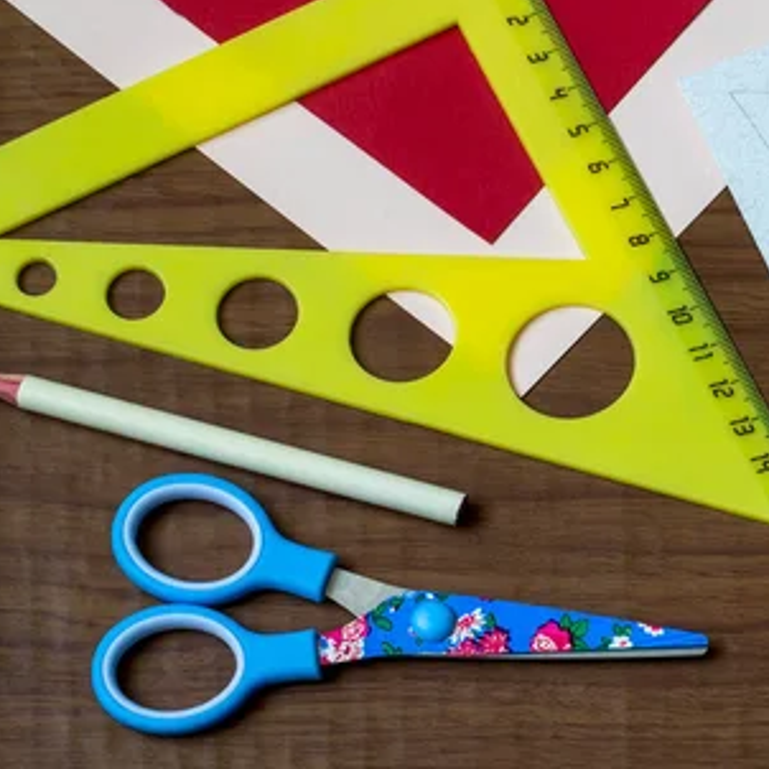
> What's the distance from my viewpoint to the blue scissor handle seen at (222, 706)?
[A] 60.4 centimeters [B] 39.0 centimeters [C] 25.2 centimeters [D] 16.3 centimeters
A
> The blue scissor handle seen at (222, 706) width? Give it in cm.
2.9 centimeters.
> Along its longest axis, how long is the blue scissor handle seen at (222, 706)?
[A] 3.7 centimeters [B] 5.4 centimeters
B
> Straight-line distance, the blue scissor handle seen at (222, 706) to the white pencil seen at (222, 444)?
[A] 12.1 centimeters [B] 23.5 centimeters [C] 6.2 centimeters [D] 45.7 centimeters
C
